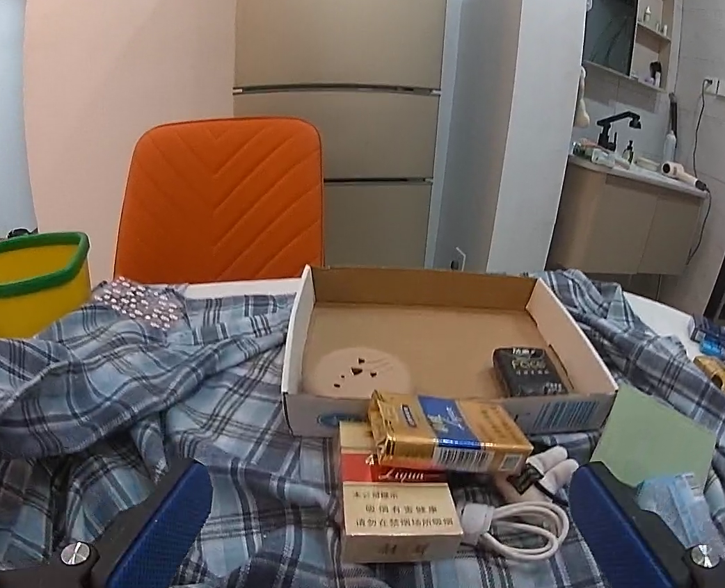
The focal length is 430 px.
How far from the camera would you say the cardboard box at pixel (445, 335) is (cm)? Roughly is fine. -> 39
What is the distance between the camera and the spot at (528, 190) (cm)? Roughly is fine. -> 126
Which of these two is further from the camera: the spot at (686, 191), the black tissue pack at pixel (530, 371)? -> spot at (686, 191)
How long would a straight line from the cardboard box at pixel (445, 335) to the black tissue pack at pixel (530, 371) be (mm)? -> 97
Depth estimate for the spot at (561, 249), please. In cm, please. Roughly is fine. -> 147
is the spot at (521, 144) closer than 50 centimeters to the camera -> no
